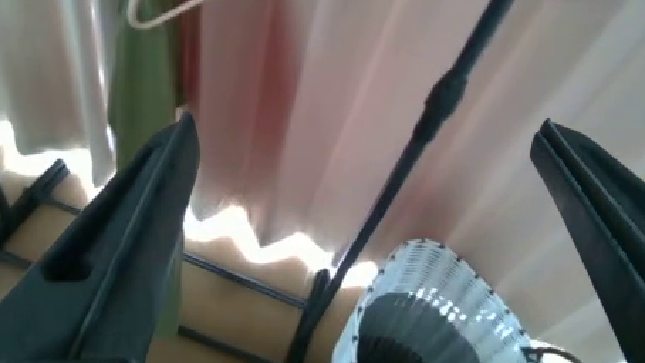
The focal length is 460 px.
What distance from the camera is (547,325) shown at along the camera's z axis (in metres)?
1.249

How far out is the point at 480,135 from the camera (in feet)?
2.661

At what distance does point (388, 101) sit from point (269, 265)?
1.891ft

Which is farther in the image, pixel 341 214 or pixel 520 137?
pixel 341 214

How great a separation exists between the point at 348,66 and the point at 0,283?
2.980 feet

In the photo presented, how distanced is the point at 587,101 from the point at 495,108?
0.450 feet

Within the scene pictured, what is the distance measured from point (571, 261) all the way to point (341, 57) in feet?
2.266

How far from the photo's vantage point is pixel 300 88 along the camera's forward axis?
33.91 inches

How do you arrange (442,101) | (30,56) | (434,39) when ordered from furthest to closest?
(30,56) → (434,39) → (442,101)

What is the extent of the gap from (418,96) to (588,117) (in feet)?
0.893

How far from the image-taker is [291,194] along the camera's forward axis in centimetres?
111.8

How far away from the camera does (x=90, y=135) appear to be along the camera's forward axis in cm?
108.9

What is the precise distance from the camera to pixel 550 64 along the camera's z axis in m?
0.670

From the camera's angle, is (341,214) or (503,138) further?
(341,214)

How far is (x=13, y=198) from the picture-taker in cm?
117.0

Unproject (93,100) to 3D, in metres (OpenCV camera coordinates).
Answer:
(-0.486, -0.172, 0.984)

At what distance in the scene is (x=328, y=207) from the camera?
1110 mm

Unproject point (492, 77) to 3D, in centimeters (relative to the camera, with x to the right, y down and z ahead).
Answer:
(26.7, -16.3, 71.6)

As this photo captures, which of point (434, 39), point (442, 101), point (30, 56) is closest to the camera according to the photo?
point (442, 101)

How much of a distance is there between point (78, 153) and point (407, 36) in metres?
0.936

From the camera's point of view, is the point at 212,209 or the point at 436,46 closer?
the point at 436,46

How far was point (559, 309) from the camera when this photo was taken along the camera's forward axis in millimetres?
1184

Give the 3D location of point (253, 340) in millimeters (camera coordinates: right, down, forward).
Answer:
(-157, 361, 1081)
